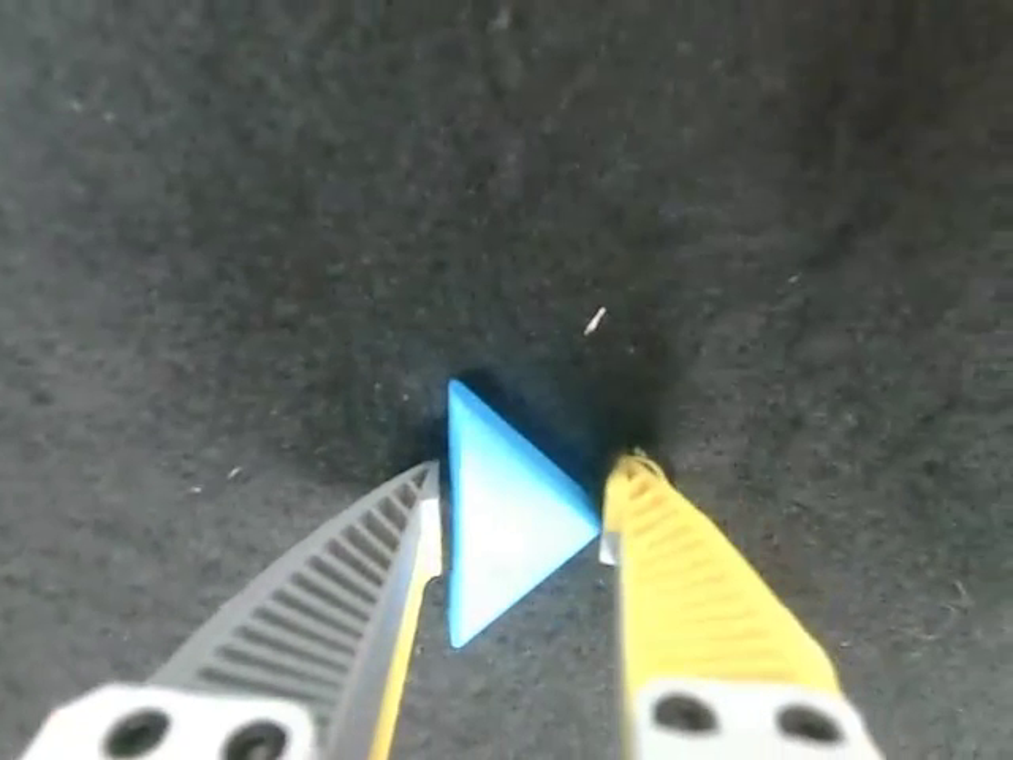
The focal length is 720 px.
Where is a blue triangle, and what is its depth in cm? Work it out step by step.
Location: (523, 518)
Opposite edges: (451, 513), (595, 513)
Span in pixels = 595 - 451 = 144 px
Real span ≈ 2.2 cm
Distance = focal length · real span / span in pixels = 720 · 2.2 / 144 = 11.0 cm
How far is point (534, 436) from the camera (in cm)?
11.2
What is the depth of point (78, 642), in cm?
12.2
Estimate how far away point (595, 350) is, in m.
0.107
